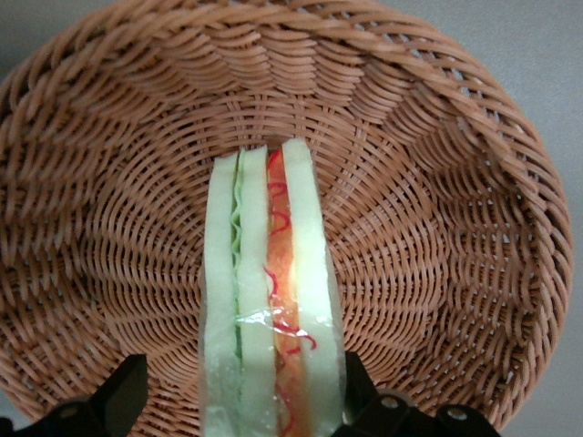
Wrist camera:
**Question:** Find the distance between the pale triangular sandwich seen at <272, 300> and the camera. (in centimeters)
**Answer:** 12.1 cm

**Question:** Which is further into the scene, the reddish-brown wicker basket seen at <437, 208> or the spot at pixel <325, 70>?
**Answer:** the reddish-brown wicker basket seen at <437, 208>

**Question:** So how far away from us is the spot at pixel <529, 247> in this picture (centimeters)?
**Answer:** 16.4 cm

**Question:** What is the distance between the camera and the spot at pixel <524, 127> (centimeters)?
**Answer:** 14.2 cm

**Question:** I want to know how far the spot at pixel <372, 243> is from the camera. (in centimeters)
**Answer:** 20.0 cm

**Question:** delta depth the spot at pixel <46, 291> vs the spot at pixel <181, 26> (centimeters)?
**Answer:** 5.9 cm

